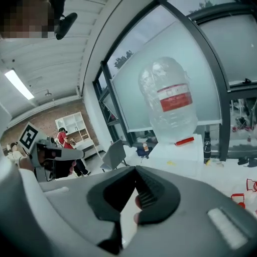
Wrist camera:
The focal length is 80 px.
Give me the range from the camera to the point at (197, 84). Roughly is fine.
0.52 m.
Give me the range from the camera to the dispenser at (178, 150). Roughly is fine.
0.33 m.
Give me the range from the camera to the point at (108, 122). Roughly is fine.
2.46 m.
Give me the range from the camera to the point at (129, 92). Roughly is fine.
1.30 m.
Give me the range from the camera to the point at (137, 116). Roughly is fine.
1.38 m.
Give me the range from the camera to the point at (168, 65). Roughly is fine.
0.24 m.
